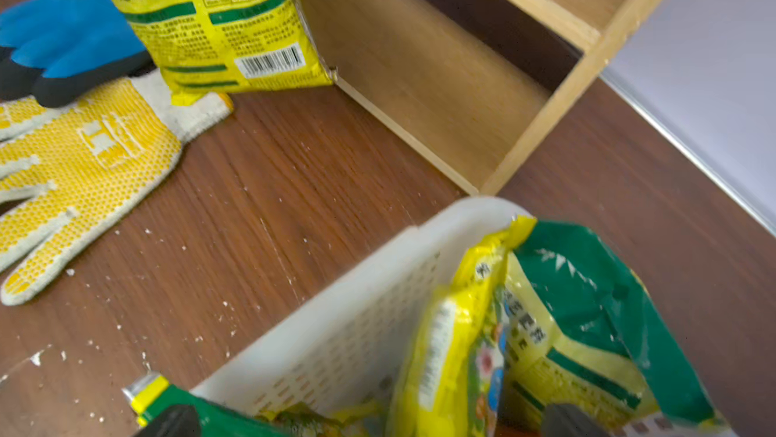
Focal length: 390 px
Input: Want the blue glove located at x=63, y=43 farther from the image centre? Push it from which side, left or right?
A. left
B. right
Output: B. right
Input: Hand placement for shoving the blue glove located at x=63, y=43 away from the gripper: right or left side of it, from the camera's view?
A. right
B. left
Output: A. right
